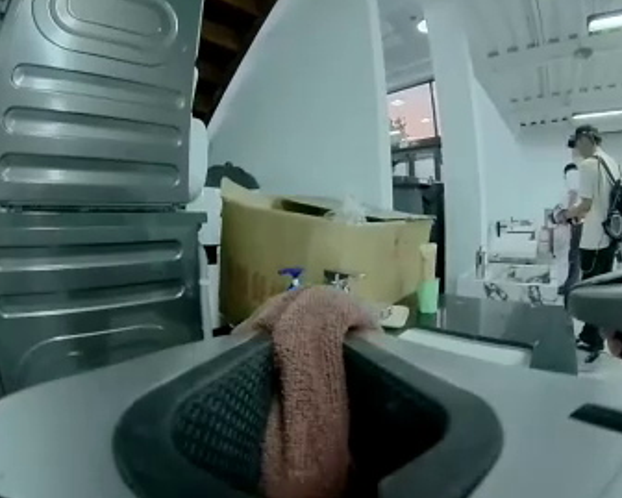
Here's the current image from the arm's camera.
The camera is separated from the point at (102,274) by 0.52 meters.
In this photo, of the point at (415,210) and the point at (363,39), the one closer to the camera is the point at (363,39).
Measured from the camera, the closer of the point at (334,180) and the point at (450,221) is the point at (334,180).
From where the picture was taken, the point at (452,119) is about 1.65 meters away.
The z-distance from the camera to the point at (150,37) is 0.49 meters.
